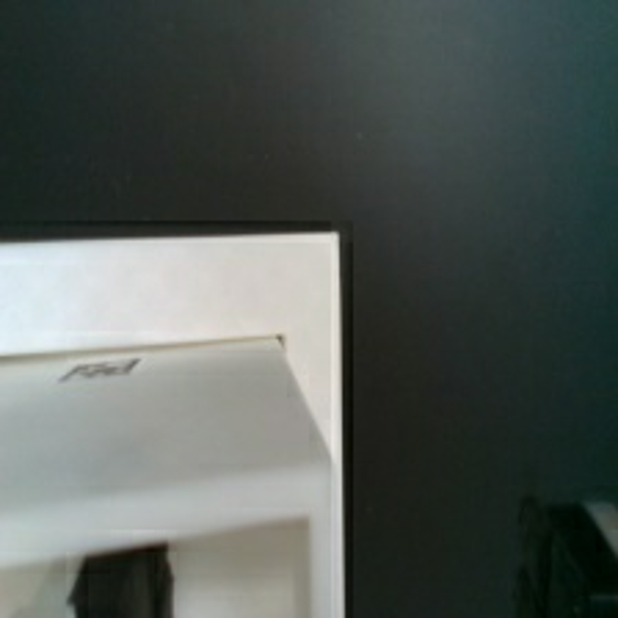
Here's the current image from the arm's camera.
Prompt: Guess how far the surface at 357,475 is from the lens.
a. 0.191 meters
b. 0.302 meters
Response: a. 0.191 meters

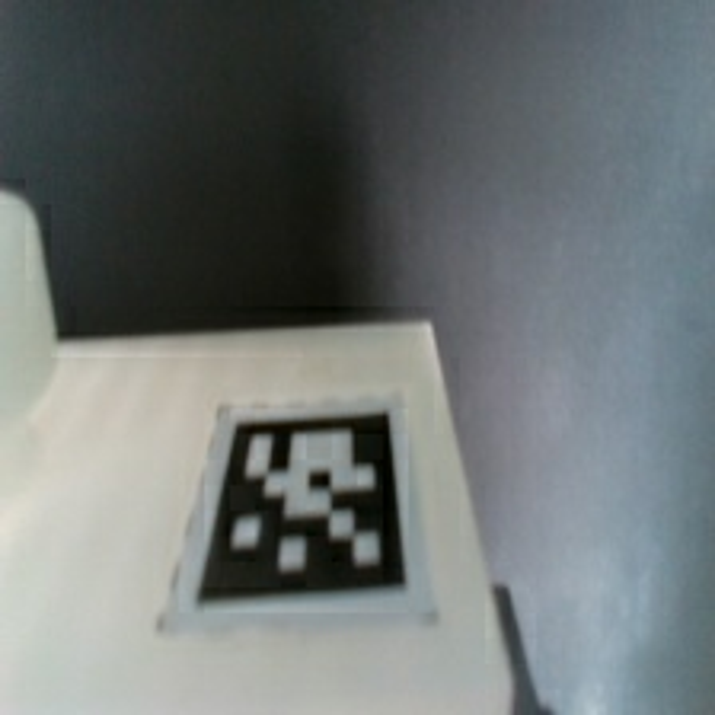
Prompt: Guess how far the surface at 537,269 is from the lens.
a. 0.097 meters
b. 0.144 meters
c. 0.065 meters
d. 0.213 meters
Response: a. 0.097 meters

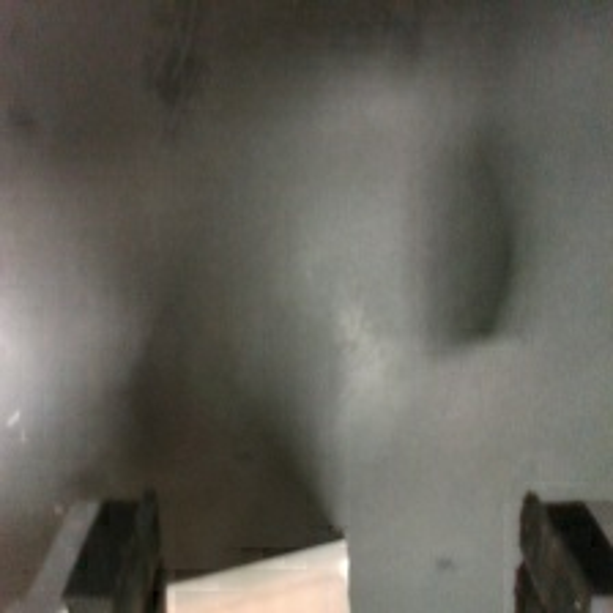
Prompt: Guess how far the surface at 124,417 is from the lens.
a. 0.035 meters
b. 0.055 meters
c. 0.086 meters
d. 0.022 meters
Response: c. 0.086 meters

